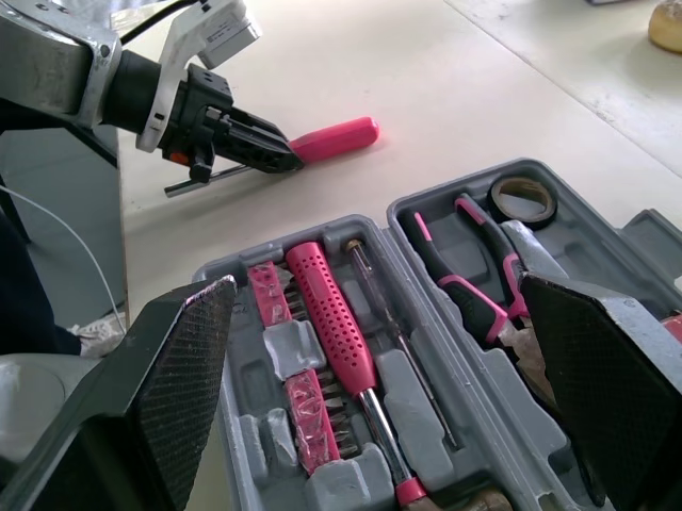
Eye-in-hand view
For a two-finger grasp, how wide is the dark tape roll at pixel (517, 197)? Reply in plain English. The dark tape roll at pixel (517, 197): about 0.044 metres.
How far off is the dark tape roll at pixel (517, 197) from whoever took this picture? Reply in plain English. That's 0.281 metres.
